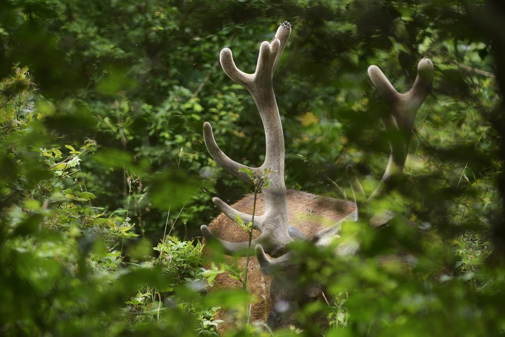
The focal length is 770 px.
Operator: Report the depth value at the green stem at (x=249, y=241). Give it in cm. Digits only.
Robot: 195
